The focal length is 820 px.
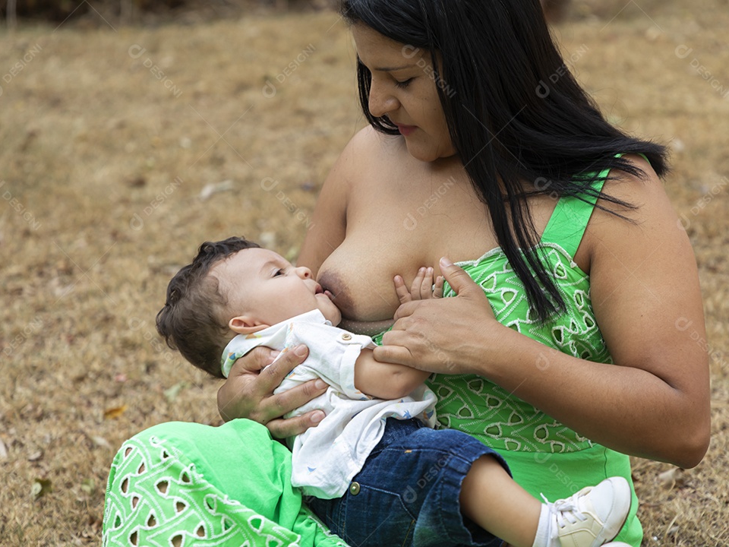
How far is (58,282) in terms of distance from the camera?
4566 mm

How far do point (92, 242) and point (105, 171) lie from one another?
1006 mm

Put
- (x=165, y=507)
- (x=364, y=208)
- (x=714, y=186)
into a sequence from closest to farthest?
(x=165, y=507) → (x=364, y=208) → (x=714, y=186)

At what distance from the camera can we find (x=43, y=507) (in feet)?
9.36

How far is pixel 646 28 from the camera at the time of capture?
814cm

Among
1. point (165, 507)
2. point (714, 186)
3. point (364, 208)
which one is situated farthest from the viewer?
point (714, 186)

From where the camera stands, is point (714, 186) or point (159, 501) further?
point (714, 186)

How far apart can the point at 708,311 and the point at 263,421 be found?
8.30ft

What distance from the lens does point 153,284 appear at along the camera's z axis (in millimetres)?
4453

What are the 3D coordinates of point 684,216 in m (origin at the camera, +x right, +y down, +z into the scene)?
(1.83, -0.33, 4.71)

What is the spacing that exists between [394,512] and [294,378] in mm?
439

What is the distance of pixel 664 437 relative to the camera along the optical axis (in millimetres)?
1828

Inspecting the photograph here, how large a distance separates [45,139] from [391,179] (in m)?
4.72

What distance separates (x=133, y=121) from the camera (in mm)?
6635

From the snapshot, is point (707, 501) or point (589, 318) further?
point (707, 501)

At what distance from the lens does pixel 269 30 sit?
841cm

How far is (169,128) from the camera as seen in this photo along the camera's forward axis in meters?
6.52

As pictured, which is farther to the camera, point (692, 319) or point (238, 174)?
point (238, 174)

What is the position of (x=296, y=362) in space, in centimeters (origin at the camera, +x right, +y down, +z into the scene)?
(-17, 23, 208)

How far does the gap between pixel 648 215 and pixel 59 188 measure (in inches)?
180

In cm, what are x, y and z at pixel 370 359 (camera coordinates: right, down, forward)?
(1, 21, 200)

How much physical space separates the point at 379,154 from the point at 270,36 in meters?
6.31

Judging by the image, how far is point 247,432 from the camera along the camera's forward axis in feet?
6.66
